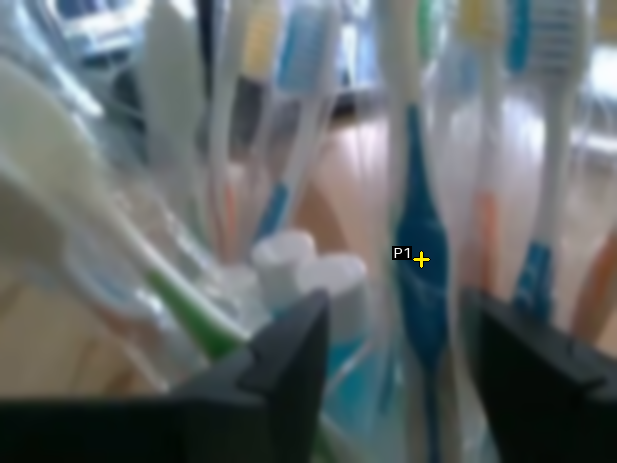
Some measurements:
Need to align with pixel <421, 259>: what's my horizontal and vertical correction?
Right 3 millimeters, up 16 millimeters
